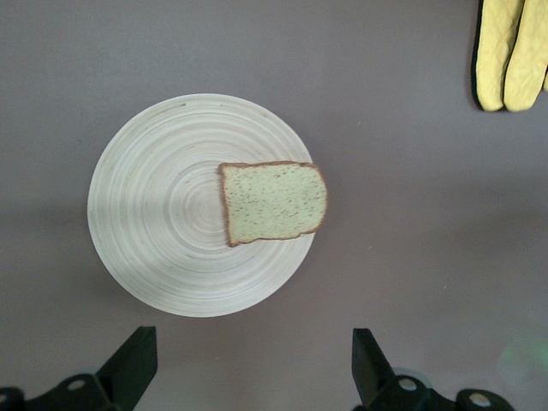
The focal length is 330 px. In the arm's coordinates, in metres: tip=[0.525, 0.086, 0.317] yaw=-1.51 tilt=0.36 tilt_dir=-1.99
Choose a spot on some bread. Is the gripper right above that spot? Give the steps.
Bread: at (275, 200)
Where the gripper would land: (195, 201)
Error right in the picture ≈ 0.103 m
Error up in the picture ≈ 0.000 m
Picture right, in the arm's axes = (cos(yaw), sin(yaw)) = (cos(-1.51), sin(-1.51)) = (0.061, -0.998)
Picture up, in the arm's axes = (-sin(yaw), cos(yaw)) = (0.998, 0.061)
Move = error right × picture right + error up × picture up = 0.103 × (0.061, -0.998) + 0.000 × (0.998, 0.061) = (0.006, -0.103) m
New position = tip + move = (0.525, 0.086) + (0.006, -0.103) = (0.531, -0.017) m
Length of the move = √(0.006² + (-0.103)²) = 0.103 m
Lined up (within 0.02 m)? 0.103 ≥ 0.02, so no
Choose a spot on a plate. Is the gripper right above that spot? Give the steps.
Plate: at (157, 218)
Where the gripper would land: (195, 201)
Error right in the picture ≈ -0.052 m
Error up in the picture ≈ -0.017 m
Picture right, in the arm's axes = (cos(yaw), sin(yaw)) = (cos(-1.51), sin(-1.51)) = (0.061, -0.998)
Picture up, in the arm's axes = (-sin(yaw), cos(yaw)) = (0.998, 0.061)
Move = error right × picture right + error up × picture up = -0.052 × (0.061, -0.998) + (-0.017) × (0.998, 0.061) = (-0.020, 0.051) m
New position = tip + move = (0.525, 0.086) + (-0.020, 0.051) = (0.505, 0.137) m
Length of the move = √((-0.020)² + 0.051²) = 0.055 m
Lined up (within 0.02 m)? 0.055 ≥ 0.02, so no
